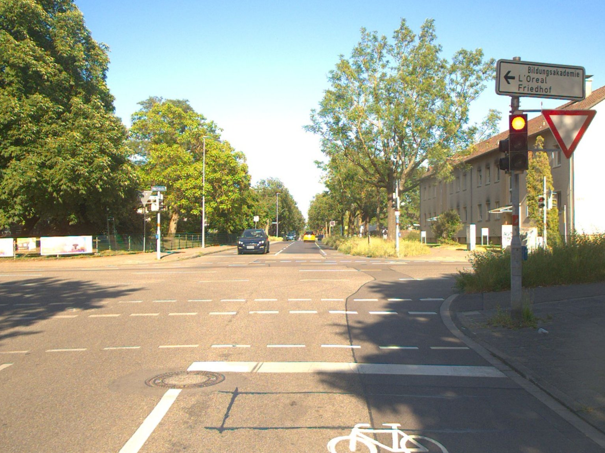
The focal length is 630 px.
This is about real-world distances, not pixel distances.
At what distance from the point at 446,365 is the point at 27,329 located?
6765 millimetres

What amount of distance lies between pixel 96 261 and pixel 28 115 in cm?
716

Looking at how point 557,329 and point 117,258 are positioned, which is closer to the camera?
point 557,329

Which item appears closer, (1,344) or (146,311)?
(1,344)

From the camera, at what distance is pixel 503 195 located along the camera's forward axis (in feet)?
153

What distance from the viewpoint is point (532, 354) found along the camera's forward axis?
24.3ft

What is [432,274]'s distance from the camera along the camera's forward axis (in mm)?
19833

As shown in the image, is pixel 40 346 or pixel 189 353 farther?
pixel 40 346

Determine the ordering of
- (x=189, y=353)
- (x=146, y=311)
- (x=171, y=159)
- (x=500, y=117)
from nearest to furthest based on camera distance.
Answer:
(x=189, y=353) → (x=146, y=311) → (x=500, y=117) → (x=171, y=159)

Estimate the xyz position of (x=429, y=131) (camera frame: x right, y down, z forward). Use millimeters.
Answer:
(7227, -5156, 35881)

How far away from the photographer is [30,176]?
92.2 feet

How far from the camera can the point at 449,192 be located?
61.2m

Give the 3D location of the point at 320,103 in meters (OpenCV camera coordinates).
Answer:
(1.09, -7.17, 38.70)

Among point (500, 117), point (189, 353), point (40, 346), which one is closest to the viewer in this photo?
point (189, 353)

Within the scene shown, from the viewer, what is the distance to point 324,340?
27.8ft

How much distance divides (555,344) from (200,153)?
172ft

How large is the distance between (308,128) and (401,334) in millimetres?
30669

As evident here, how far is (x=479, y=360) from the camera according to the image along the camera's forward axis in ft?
24.3

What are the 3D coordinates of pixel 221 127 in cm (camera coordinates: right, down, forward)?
(-727, -849, 5732)

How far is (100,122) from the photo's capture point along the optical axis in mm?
30346

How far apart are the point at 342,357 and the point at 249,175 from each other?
48.0 m

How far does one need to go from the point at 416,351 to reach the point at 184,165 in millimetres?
45821

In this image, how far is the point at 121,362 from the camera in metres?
7.22
